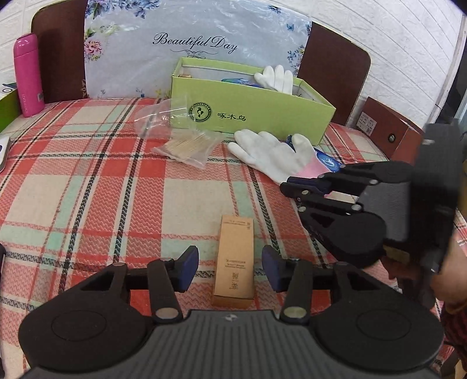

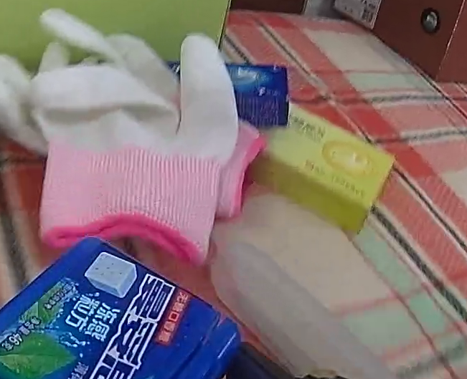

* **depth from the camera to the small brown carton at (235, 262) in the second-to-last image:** 167 mm
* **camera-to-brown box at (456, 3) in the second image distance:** 464 mm
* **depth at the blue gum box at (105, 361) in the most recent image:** 123 mm
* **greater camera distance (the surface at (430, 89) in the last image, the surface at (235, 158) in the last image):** the surface at (430, 89) in the last image
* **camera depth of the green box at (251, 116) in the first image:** 331 mm
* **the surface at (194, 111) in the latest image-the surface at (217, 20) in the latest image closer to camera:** the surface at (194, 111) in the latest image
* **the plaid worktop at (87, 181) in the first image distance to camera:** 220 mm
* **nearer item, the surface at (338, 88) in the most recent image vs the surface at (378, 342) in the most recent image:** the surface at (378, 342) in the most recent image
